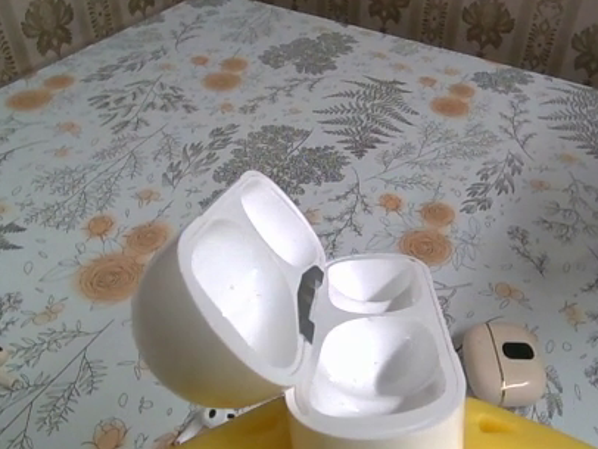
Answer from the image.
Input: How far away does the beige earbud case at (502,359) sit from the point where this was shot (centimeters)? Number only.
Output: 31.6
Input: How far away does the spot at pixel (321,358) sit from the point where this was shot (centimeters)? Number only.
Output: 7.2
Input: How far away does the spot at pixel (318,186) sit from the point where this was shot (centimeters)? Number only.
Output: 47.6
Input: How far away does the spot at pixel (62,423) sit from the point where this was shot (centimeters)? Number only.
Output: 32.0
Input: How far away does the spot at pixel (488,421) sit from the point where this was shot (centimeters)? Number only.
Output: 7.6
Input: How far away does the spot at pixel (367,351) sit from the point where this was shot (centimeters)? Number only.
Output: 7.5
